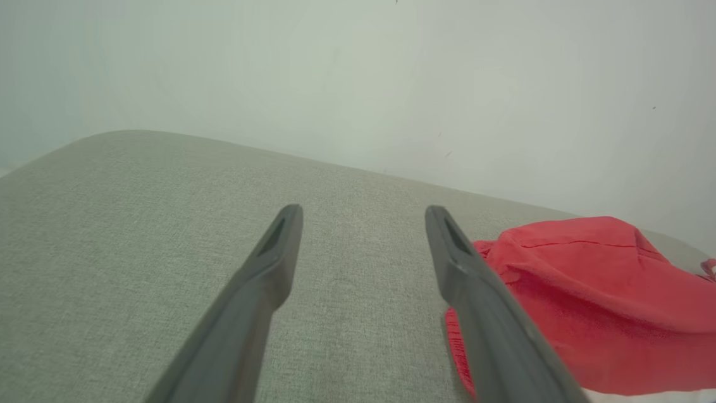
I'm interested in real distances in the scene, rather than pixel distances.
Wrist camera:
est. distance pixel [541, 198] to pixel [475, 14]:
43.1 centimetres.
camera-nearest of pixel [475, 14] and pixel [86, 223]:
Pixel [86, 223].
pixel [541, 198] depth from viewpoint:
71.3 centimetres.
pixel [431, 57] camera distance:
56.9 centimetres.
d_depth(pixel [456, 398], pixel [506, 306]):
12.7 centimetres.
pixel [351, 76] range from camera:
58.4 centimetres.
